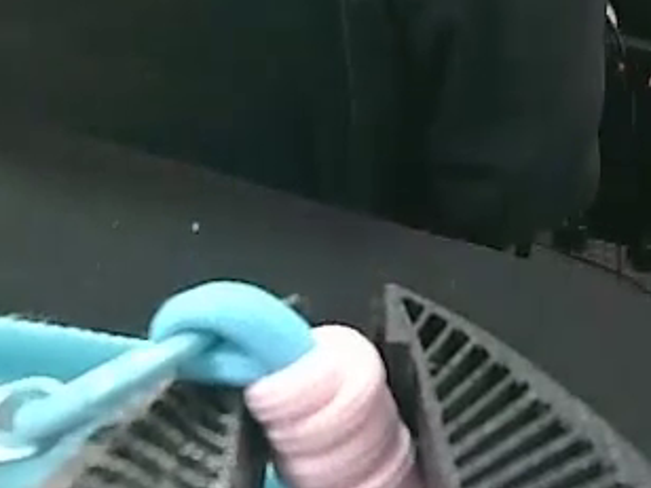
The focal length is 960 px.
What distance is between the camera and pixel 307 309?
0.441 meters

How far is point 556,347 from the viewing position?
1.392 ft

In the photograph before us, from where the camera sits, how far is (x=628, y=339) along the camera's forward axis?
43.0 cm

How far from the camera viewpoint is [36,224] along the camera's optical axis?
19.05 inches

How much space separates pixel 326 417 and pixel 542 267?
37.0cm

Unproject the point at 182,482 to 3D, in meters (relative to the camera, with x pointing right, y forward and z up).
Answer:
(-0.014, 0.100, -0.024)

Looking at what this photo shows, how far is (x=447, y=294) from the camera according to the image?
0.451 meters

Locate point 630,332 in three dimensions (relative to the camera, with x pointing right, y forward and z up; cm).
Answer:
(14.0, 43.3, -4.1)

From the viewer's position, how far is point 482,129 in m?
0.596

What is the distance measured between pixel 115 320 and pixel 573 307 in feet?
0.679

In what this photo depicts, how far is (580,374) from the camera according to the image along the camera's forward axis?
1.350ft

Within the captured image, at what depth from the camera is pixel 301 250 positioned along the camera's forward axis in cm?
47.5

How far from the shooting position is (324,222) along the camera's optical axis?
49.2cm

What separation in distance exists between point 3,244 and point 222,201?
0.346 feet

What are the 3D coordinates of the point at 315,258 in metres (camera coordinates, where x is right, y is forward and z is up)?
(-0.004, 0.469, -0.007)
